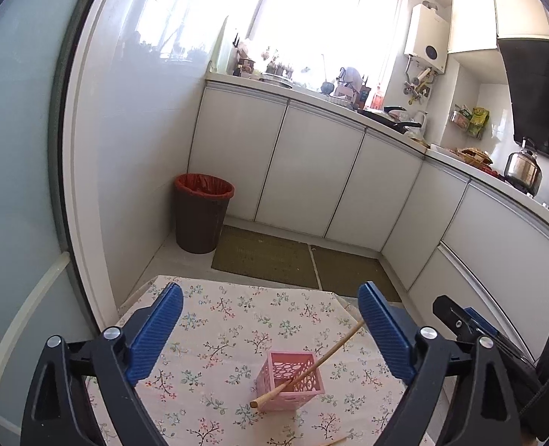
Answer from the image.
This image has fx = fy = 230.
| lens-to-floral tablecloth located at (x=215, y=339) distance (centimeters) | 40.2 |
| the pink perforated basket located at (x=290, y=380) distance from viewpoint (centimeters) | 29.8 |
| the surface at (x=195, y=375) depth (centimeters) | 32.0 |
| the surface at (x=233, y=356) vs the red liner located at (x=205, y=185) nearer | surface at (x=233, y=356) |
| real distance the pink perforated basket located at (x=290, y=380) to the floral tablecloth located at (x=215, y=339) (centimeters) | 17.4 |
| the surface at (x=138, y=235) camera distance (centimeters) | 71.2 |
